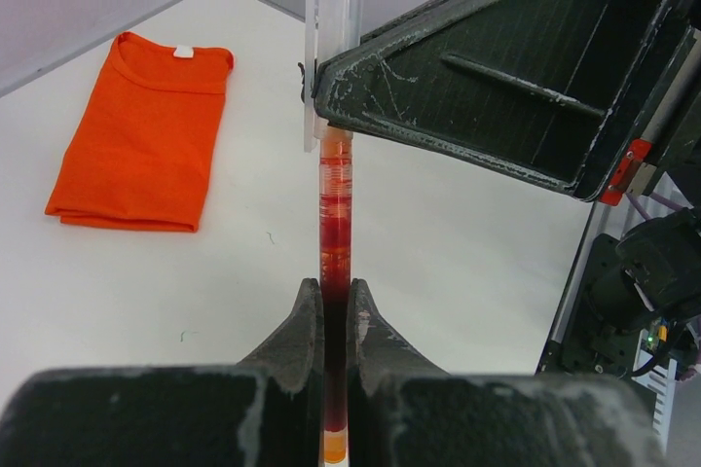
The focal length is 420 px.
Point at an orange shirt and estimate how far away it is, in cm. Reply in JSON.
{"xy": [132, 180], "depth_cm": 45.8}
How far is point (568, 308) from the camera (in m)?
0.465
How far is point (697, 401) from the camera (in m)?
0.426
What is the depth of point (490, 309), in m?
0.452
